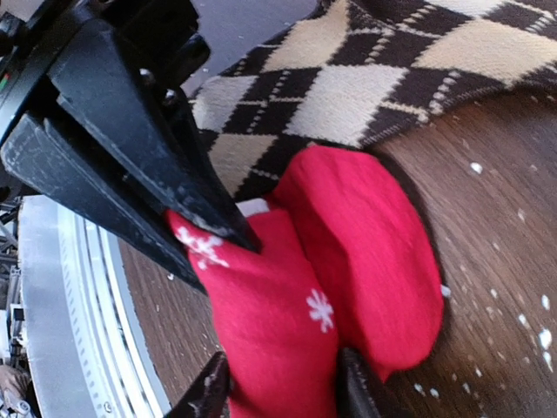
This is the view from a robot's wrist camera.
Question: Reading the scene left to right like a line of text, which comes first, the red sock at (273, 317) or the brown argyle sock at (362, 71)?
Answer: the red sock

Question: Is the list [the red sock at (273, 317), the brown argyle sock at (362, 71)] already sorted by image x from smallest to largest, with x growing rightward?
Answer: yes

